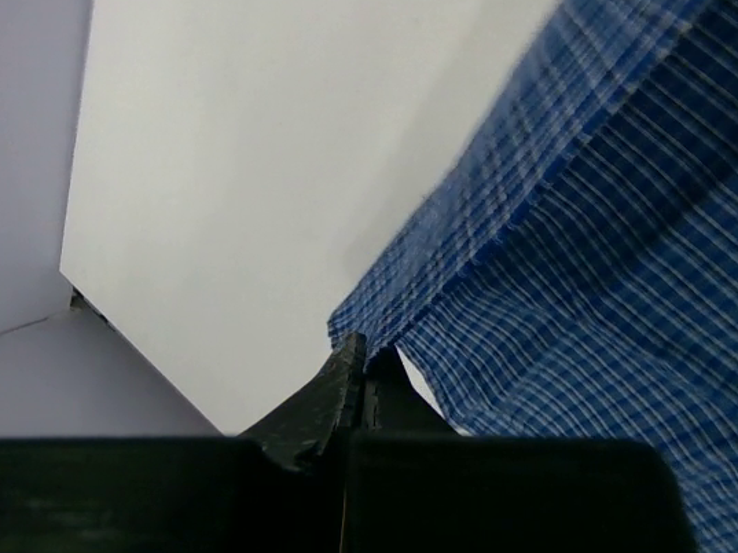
In this photo, of the surface at column 571, row 423 and the surface at column 702, row 295, the one closer to the camera is the surface at column 702, row 295.
Looking through the camera, the surface at column 180, row 143 is about 28.7 cm away.
The distance between the camera and the surface at column 382, row 409 comes out to 9.2 cm.
In camera coordinates, the surface at column 467, row 329 has a depth of 21.9 cm.
The range from the camera to the surface at column 599, row 15 is 16.4 cm.
The surface at column 582, row 68 is at a depth of 16.8 cm.
